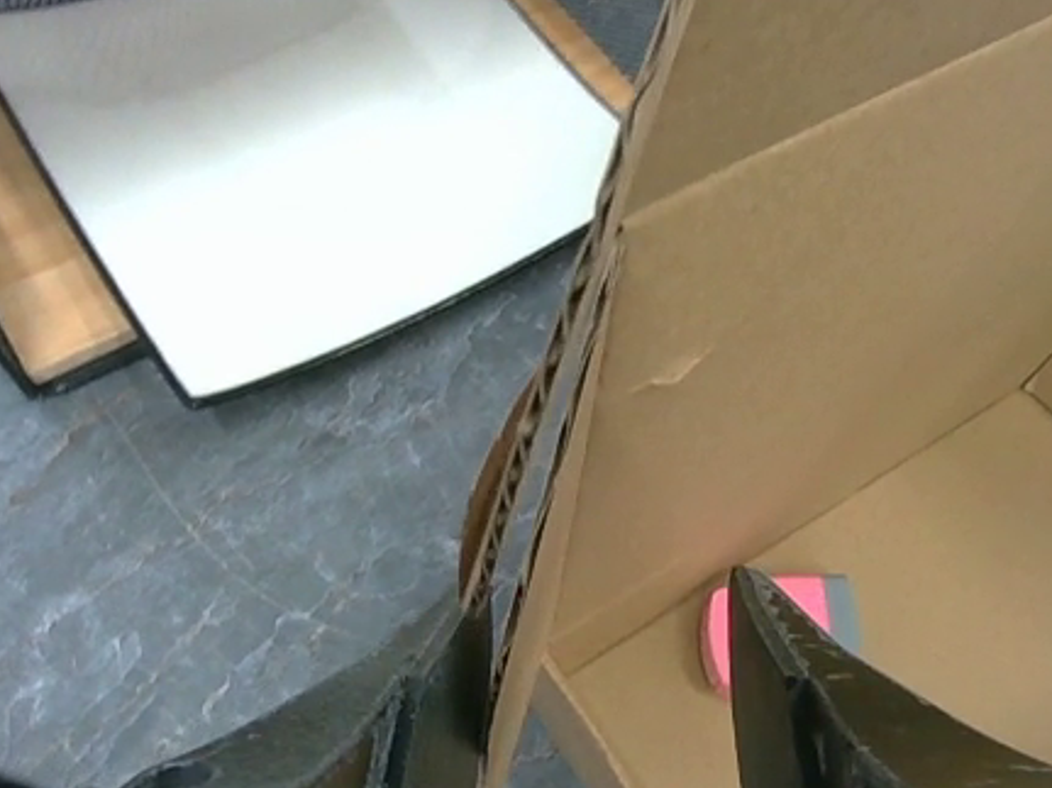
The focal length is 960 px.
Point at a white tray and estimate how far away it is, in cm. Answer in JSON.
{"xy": [303, 140], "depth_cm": 39.4}
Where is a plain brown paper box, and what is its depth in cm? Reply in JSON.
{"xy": [972, 152], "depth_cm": 17.0}
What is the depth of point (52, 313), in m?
0.36
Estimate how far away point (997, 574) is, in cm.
37.2
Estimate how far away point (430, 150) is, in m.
0.40
